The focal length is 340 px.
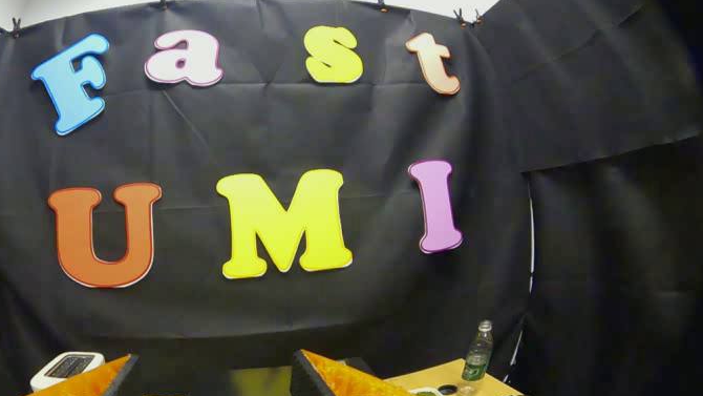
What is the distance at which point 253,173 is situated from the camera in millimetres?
804

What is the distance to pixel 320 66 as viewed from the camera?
92.9cm

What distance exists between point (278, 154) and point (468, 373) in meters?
0.763

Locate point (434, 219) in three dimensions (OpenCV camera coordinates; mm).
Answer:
(246, 64, 952)

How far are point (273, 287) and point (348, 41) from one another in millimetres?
851

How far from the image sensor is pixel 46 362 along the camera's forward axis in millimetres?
510

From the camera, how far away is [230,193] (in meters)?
0.767

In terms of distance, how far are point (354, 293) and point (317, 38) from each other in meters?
0.841

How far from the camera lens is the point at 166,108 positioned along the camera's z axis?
73.8 cm

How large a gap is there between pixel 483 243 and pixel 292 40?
90.1 centimetres

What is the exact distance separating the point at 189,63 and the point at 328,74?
40.3 cm

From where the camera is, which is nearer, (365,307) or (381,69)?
(365,307)

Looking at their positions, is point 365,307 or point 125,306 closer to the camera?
point 125,306

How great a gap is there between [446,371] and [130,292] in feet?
2.835

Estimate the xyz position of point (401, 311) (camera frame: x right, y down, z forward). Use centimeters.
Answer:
(15.8, 34.4, 88.5)

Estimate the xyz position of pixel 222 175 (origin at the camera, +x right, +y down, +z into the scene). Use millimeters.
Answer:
(-310, -63, 771)

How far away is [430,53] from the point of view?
3.401 ft

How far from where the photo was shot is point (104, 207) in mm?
640

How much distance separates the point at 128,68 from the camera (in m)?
0.711

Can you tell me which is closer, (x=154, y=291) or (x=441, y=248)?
(x=154, y=291)

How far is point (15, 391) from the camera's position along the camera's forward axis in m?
0.412
